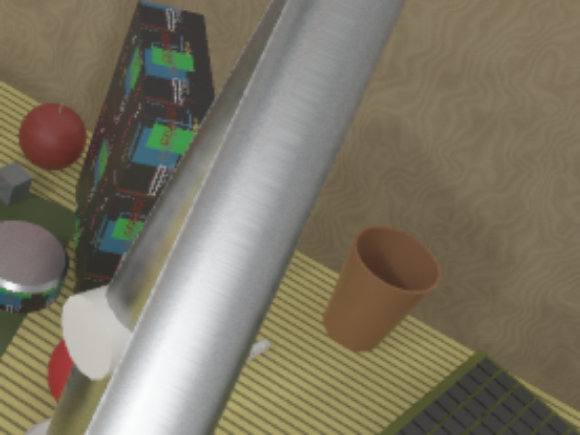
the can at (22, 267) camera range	872 millimeters
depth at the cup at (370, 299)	959 millimeters
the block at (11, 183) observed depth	955 millimeters
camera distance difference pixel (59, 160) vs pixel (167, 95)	189 millimeters
